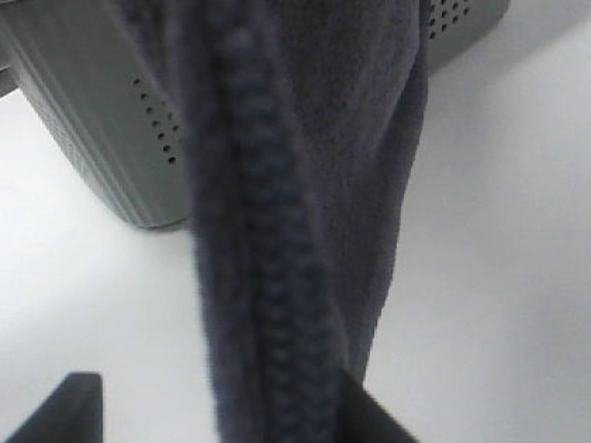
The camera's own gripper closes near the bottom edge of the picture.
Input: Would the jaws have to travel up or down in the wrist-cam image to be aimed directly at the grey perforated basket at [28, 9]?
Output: Up.
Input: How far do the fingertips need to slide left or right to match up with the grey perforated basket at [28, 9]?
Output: Left by 7.6cm.
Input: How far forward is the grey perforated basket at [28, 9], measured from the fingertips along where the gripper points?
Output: About 24.8cm.
